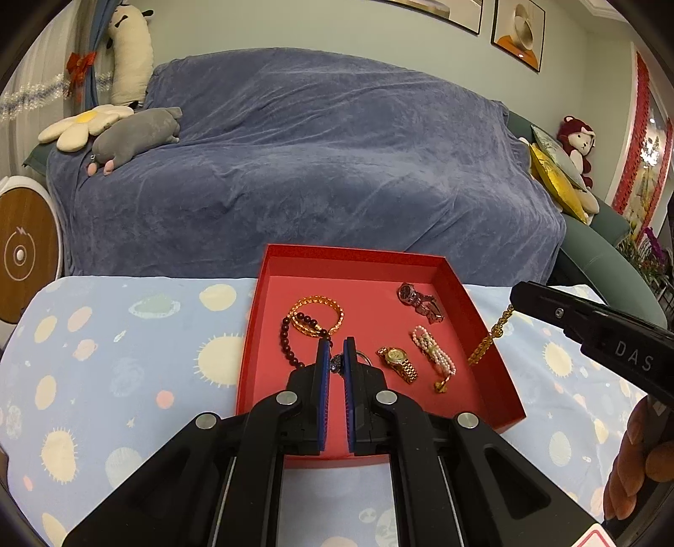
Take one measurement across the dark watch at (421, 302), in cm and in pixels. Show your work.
Real size ≈ 7.1 cm
Endpoints: (399, 286), (443, 318)
Size in pixels = sqrt((443 - 399)^2 + (318 - 286)^2) = 54 px
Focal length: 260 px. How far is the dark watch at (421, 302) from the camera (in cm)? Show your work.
Distance = focal length * real size / size in pixels = 260 * 7.1 / 54 = 34.2 cm
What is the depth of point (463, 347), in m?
0.28
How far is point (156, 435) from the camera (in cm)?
15.7
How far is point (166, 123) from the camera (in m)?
0.77
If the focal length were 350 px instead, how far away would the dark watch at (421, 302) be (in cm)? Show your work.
Distance = focal length * real size / size in pixels = 350 * 7.1 / 54 = 46.0 cm
